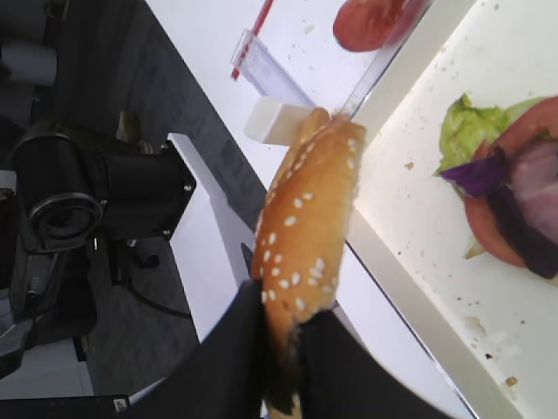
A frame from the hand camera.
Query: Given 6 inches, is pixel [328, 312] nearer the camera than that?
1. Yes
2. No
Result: 1. Yes
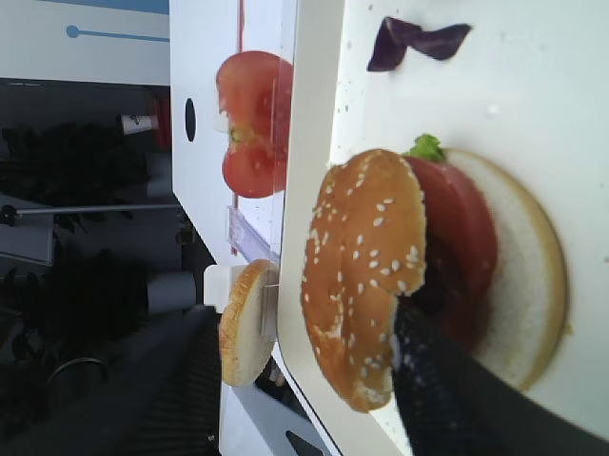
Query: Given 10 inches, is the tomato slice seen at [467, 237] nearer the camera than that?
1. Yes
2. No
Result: 1. Yes
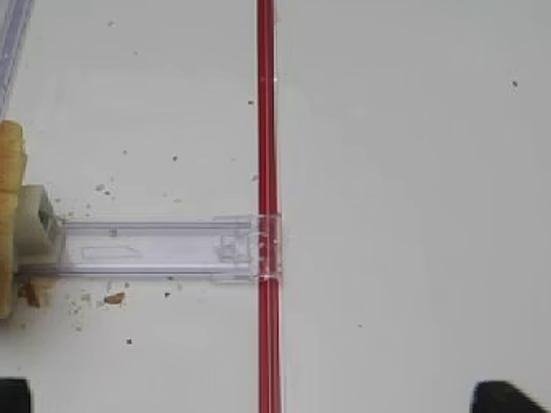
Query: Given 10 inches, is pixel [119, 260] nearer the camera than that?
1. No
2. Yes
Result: 1. No
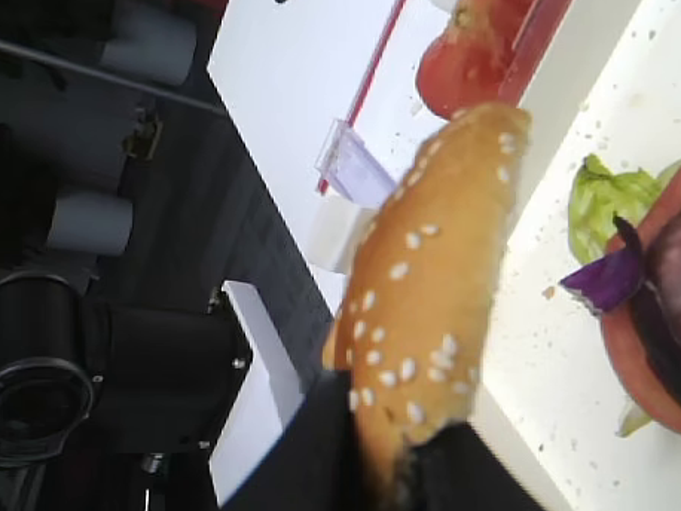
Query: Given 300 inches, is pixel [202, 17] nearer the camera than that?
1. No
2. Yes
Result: 2. Yes
